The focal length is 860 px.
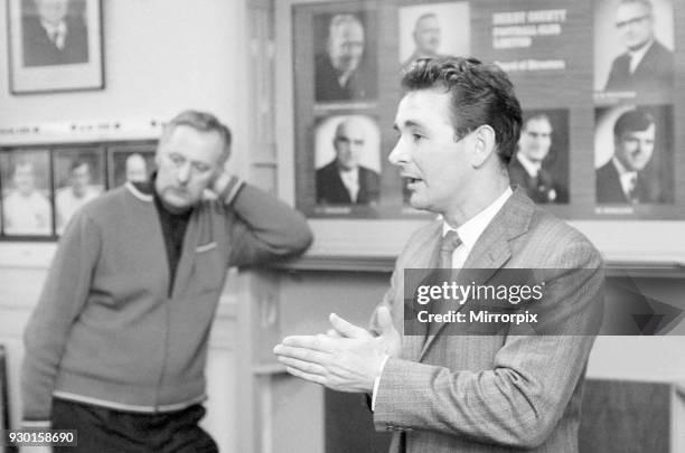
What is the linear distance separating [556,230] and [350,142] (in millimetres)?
1193

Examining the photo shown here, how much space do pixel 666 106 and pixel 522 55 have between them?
1.24 feet

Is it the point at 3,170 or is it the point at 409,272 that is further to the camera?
the point at 3,170

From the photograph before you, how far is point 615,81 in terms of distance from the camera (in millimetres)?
2096

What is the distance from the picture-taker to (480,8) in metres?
2.24

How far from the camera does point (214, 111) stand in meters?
2.68

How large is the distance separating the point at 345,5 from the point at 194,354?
1044 mm

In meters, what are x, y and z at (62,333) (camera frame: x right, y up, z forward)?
(-0.69, -0.27, 2.13)

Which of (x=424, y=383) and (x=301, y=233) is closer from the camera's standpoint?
(x=424, y=383)

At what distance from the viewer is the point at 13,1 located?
295 centimetres

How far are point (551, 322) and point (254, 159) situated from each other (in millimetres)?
1366

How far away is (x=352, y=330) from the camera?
4.28 ft

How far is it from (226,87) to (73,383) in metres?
1.01

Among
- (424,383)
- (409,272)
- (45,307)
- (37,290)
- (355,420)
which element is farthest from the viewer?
(37,290)

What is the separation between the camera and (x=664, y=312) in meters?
2.14

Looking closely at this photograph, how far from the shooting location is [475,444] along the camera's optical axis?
1.34 m

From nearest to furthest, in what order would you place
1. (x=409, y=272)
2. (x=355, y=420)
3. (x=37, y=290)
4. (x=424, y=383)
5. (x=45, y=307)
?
(x=424, y=383), (x=409, y=272), (x=45, y=307), (x=355, y=420), (x=37, y=290)

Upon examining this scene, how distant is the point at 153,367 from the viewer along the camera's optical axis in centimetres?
218

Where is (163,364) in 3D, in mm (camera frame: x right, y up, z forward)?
(-452, -349, 2189)

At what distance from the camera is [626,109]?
2.09 metres

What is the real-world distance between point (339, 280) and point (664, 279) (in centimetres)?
89

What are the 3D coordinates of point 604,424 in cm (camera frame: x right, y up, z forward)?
(66, -50, 219)

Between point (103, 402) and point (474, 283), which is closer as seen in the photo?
point (474, 283)
